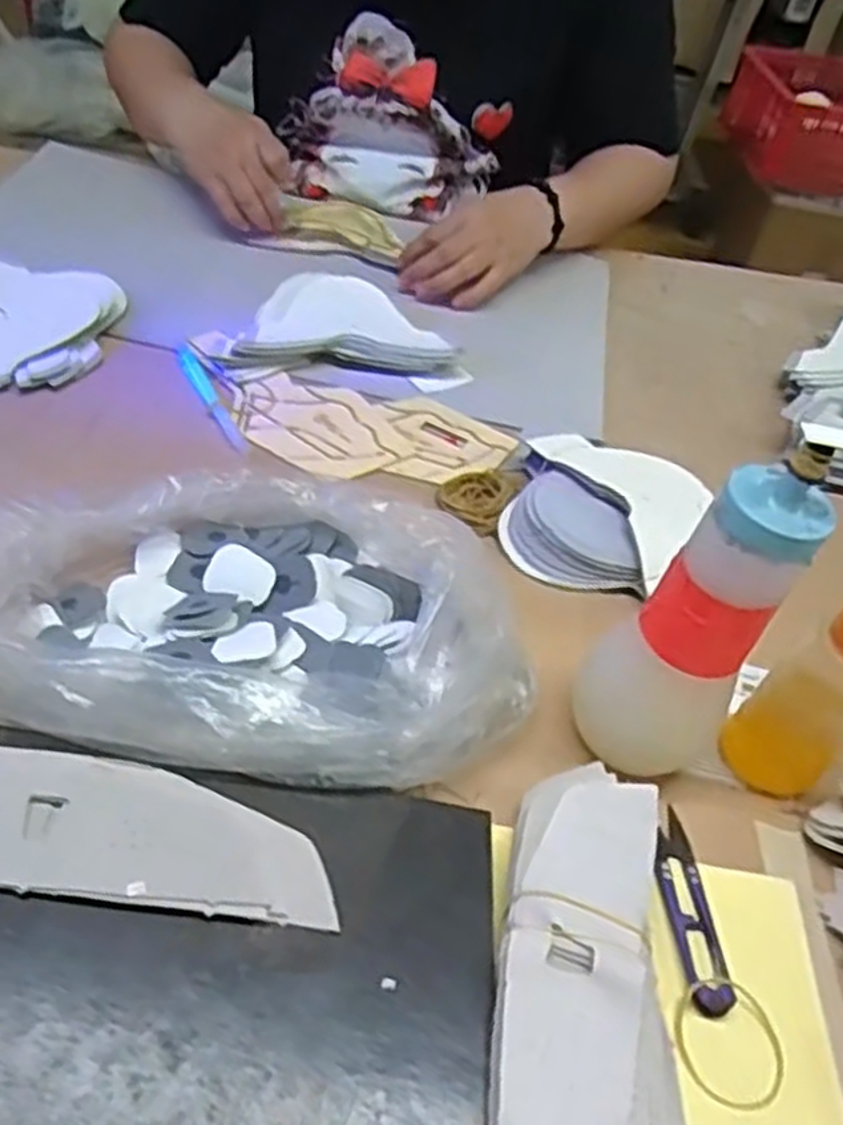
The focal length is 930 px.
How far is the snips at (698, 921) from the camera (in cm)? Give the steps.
Edges: (666, 808), (728, 1013)
True size across the line of sight ≈ 10.2 cm
Apparent size = sqrt((728 - 666)^2 + (1013 - 808)^2) = 214 px
Distance = focal length * true size / apparent size = 930 * 10.2 / 214 = 44.3 cm
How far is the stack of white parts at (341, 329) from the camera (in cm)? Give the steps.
Edges: (229, 344), (456, 363)
True size across the line of sight ≈ 18.2 cm
Apparent size = sqrt((456 - 229)^2 + (363 - 344)^2) = 228 px
Distance = focal length * true size / apparent size = 930 * 18.2 / 228 = 74.2 cm
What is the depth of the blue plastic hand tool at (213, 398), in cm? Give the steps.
Edges: (181, 347), (244, 450)
True size across the line of sight ≈ 8.9 cm
Apparent size = sqrt((244 - 181)^2 + (450 - 347)^2) = 121 px
Distance = focal length * true size / apparent size = 930 * 8.9 / 121 = 68.4 cm
